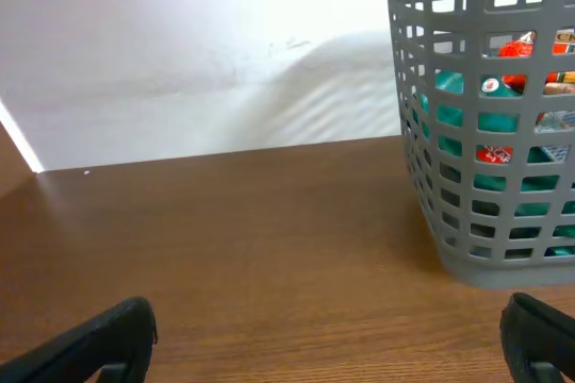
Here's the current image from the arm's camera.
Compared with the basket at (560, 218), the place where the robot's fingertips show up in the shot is lower.
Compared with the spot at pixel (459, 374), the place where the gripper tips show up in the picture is higher.
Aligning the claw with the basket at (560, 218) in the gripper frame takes 16.3 centimetres to the right and 5.4 centimetres down.
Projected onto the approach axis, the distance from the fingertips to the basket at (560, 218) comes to 14.4 centimetres.
